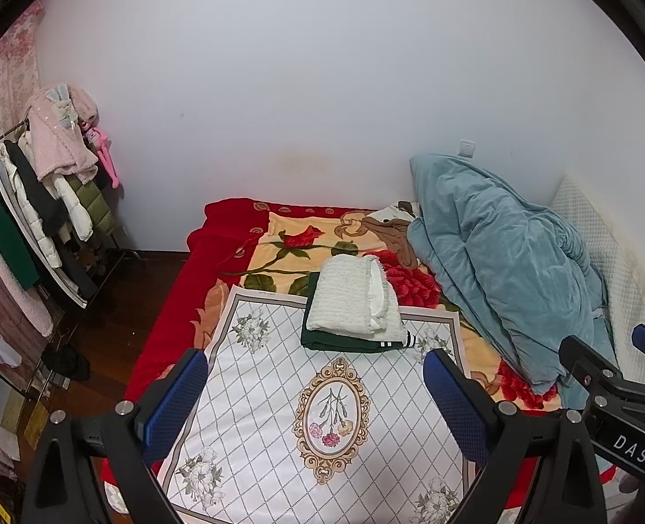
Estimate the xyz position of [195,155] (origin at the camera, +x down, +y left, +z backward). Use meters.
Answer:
(-0.546, 0.639, -1.205)

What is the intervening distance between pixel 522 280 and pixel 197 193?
5.032 ft

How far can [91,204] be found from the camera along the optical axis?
1.002 meters

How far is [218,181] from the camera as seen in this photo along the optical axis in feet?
4.275

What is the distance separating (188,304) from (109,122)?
3.935ft

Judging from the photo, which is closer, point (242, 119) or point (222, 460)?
point (222, 460)

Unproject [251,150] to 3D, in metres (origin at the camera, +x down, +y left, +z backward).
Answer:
(-0.533, 0.336, -1.189)

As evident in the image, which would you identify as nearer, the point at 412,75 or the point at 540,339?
the point at 540,339

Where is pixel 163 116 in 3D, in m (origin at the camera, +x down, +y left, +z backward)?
(-0.738, 0.788, -1.046)

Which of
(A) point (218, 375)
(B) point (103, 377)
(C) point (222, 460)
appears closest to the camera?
(C) point (222, 460)

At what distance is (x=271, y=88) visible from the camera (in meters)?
0.987

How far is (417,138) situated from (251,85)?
2.557ft

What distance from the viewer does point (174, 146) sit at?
3.823 ft

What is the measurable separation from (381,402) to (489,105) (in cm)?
131.1

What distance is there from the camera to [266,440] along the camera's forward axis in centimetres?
59.5

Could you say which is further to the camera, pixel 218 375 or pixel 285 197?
pixel 285 197

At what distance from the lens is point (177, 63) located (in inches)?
34.20

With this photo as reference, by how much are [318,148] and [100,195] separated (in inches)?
46.91

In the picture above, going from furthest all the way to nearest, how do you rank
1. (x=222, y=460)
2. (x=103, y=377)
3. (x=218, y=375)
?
(x=103, y=377) > (x=218, y=375) > (x=222, y=460)

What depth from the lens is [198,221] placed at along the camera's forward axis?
148.2 centimetres

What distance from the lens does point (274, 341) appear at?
0.825 metres

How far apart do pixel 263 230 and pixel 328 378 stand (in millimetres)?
752

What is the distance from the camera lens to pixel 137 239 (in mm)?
1605
